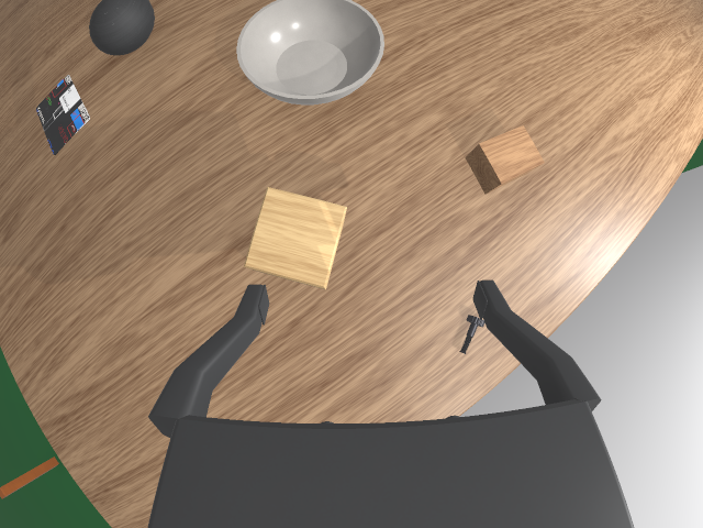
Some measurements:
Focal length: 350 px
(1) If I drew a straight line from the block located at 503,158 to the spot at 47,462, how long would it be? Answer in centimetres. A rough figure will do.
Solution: approx. 187 centimetres
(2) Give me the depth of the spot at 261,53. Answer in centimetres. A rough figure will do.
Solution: approx. 25 centimetres
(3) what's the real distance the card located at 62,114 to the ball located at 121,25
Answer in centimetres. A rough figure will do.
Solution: approx. 12 centimetres
